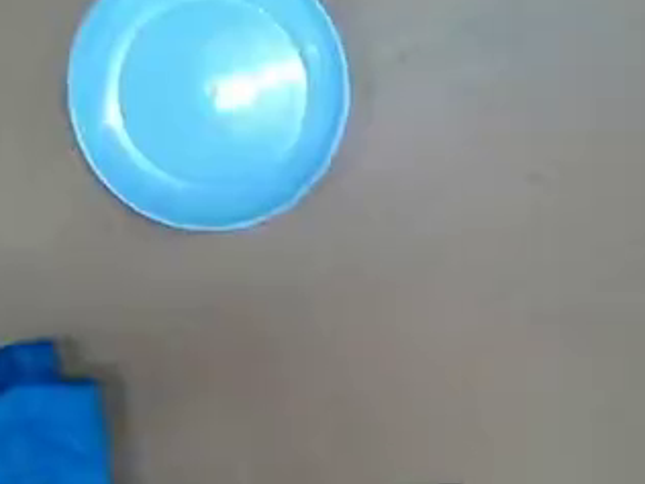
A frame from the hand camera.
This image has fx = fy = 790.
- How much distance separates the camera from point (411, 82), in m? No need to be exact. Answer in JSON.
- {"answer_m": 0.58}
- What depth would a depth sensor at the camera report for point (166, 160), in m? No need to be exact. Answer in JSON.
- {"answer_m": 0.57}
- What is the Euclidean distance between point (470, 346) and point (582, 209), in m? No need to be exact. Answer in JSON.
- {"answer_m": 0.13}
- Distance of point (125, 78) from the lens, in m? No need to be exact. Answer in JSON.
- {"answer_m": 0.56}
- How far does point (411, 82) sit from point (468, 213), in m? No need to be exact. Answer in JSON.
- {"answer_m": 0.11}
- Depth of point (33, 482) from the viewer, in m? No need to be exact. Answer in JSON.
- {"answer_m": 0.57}
